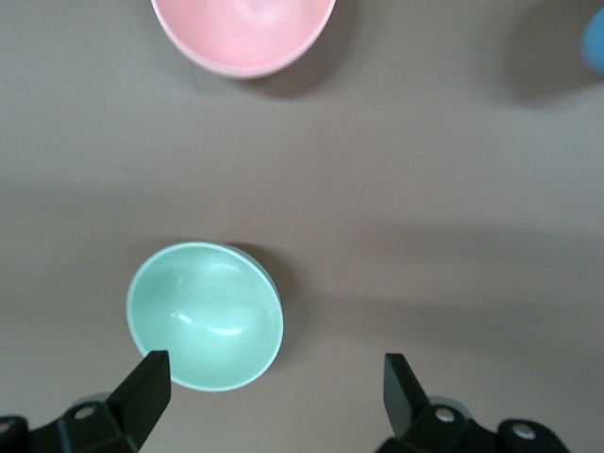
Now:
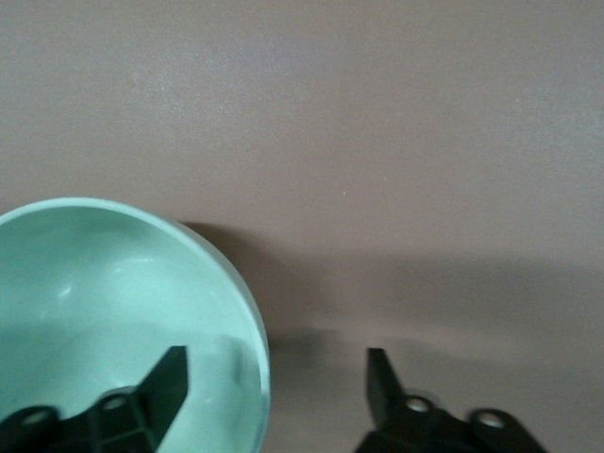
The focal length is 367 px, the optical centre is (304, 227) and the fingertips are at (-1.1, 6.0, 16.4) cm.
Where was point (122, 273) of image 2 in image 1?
[206, 272]
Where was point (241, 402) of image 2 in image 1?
[268, 333]
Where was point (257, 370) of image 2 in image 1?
[275, 318]
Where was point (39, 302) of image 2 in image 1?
[167, 288]
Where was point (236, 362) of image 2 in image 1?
[264, 314]
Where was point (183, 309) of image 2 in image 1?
[238, 287]
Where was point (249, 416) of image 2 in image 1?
[272, 339]
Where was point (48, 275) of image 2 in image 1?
[172, 276]
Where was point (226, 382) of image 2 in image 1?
[259, 324]
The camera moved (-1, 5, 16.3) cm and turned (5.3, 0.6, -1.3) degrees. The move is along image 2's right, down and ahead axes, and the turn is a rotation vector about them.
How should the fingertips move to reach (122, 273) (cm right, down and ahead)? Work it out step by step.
Match in image 1: (206, 272)
Lens distortion: small
Corrected for the turn = (206, 272) rotated by (-5.3, -0.6, 1.3) degrees = (199, 305)
Parallax in x = 199 - 122 = 77 px
Pixels from centre = 199 - 304 = -105 px
Depth = (focal length * move right - pixels from centre * move ahead) / parallax = (367 * (-1) - (-105) * 16.3) / 77 = (-367 - (-1711.5)) / 77 = 1344.5 / 77 = 17.5 cm
Right of the camera = (x - centre x) * depth / focal length = (122 - 304) * 17.5 / 367 = -8.7 cm
Down from the camera = (y - centre y) * depth / focal length = (273 - 227) * 17.5 / 367 = 2.2 cm
From the fingertips = (right, down, depth) - fingertips = (-8.7, 2.2, 17.5) - (-1.1, 6.0, 16.4) = (-7.6, -3.8, 1.1) cm
Between the fingers? no
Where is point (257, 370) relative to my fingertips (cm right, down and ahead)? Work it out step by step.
Match in image 1: (275, 318)
Lens distortion: small, but the point shifts too little to triangulate reliably
Depth by eye: about 16.5 cm
Right of the camera = (x - centre x) * depth / focal length = (257 - 304) * 16.5 / 367 = -2.1 cm
Down from the camera = (y - centre y) * depth / focal length = (370 - 227) * 16.5 / 367 = 6.4 cm
From the fingertips = (right, down, depth) - fingertips = (-2.1, 6.4, 16.5) - (-1.1, 6.0, 16.4) = (-1.0, 0.4, 0.1) cm
Between the fingers? yes
